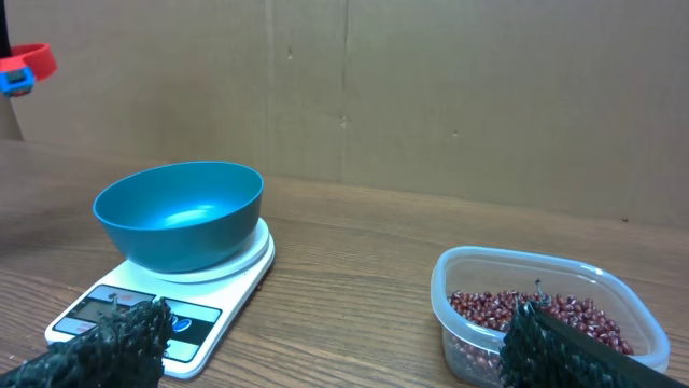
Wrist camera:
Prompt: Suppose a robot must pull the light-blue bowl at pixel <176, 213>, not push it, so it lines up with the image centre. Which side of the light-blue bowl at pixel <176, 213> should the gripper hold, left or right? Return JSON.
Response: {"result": "right"}

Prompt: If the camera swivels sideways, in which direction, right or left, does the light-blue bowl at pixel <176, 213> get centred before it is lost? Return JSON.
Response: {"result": "left"}

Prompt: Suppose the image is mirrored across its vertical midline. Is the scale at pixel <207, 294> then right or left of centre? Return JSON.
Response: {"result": "right"}

